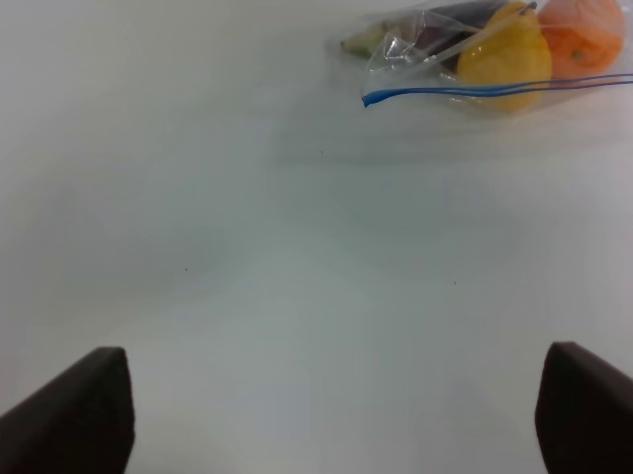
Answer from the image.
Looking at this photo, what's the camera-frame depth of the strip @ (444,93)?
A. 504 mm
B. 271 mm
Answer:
A.
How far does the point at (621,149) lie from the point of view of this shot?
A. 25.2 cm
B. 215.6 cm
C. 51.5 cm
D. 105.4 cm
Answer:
C.
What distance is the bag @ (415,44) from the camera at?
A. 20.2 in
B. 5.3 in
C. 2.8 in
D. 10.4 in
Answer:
A.
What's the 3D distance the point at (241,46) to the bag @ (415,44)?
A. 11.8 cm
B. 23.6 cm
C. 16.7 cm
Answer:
C.
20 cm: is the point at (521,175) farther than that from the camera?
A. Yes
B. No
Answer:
A.
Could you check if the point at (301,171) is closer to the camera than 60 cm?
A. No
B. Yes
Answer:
B.
